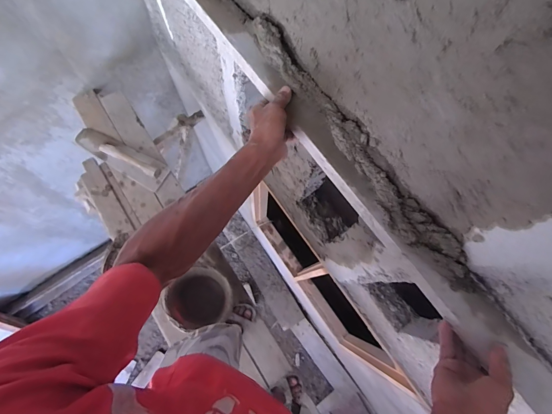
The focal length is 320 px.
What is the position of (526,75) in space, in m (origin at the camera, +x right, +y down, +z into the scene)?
(0.179, -0.095, 0.233)

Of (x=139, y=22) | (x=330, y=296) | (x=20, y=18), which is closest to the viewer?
(x=20, y=18)

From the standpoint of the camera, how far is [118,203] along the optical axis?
4.872 feet

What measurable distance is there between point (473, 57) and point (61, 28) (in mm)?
1633

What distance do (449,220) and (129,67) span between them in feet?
5.828

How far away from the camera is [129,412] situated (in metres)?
0.252

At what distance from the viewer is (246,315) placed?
1355 millimetres

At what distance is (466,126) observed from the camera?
295mm

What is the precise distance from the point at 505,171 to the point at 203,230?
342 mm

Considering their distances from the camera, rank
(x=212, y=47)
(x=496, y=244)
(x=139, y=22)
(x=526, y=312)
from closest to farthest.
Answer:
(x=496, y=244)
(x=526, y=312)
(x=212, y=47)
(x=139, y=22)

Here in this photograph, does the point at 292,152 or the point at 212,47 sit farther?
the point at 212,47

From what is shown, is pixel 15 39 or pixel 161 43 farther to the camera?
pixel 161 43

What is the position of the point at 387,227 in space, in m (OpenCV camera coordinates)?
(0.155, 0.028, 0.456)

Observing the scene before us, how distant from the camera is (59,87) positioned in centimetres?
154.5

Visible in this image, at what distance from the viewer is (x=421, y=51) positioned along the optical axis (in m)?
0.296

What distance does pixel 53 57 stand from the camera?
1408 millimetres

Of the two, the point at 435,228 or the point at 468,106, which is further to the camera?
the point at 435,228

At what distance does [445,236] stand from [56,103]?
6.189 feet

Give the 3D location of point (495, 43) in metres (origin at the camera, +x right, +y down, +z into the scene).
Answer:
(0.160, -0.120, 0.235)

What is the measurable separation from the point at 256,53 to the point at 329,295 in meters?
2.223

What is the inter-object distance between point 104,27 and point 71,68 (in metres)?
0.269

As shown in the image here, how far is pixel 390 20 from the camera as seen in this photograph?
30.4 cm

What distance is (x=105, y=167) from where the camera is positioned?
1509 millimetres
